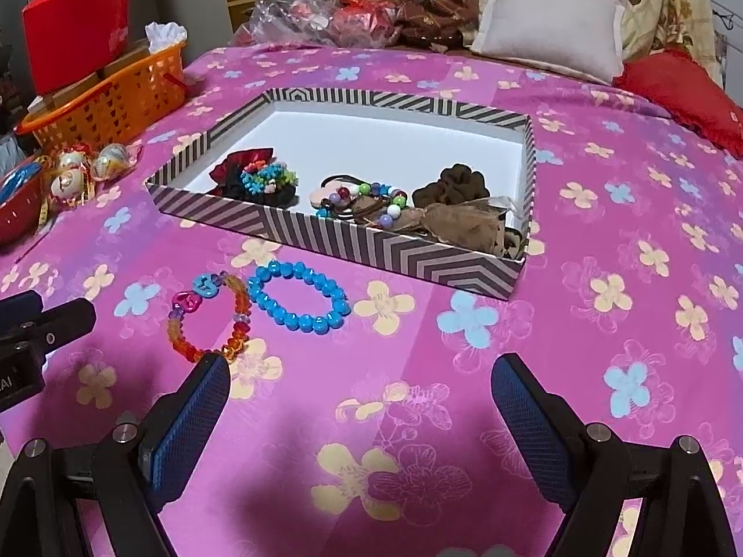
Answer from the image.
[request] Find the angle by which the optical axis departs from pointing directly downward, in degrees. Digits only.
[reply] 41
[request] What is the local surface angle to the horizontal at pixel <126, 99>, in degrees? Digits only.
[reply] 82
